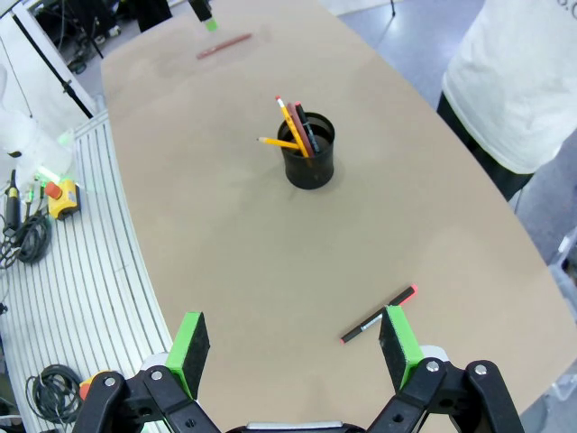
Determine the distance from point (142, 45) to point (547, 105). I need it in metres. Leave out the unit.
0.98
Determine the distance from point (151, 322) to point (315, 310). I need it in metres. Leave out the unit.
0.37
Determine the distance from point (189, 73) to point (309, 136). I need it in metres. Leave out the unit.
0.39
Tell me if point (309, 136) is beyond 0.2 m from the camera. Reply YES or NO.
YES.
